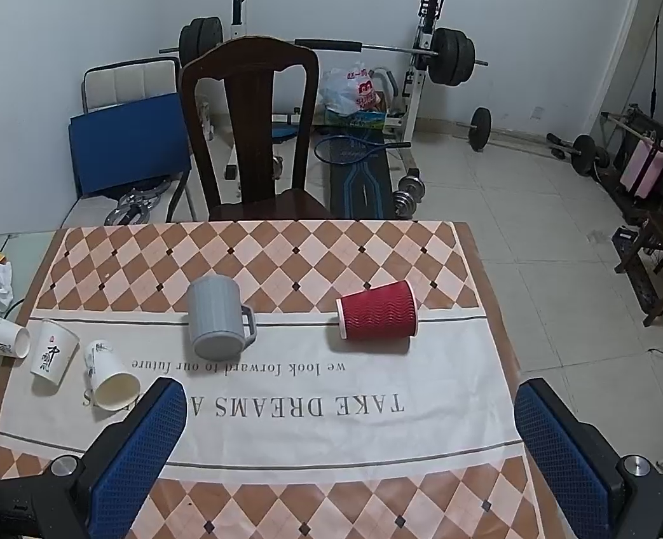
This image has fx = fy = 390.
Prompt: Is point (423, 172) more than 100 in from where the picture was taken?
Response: nope

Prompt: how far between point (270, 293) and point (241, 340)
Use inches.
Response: Best guess: 5.3 in.

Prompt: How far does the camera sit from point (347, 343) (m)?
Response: Depth: 0.588 m.

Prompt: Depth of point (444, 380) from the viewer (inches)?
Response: Its depth is about 21.7 in.

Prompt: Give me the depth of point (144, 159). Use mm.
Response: 1241 mm.

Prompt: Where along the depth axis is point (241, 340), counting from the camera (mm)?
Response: Depth: 525 mm.

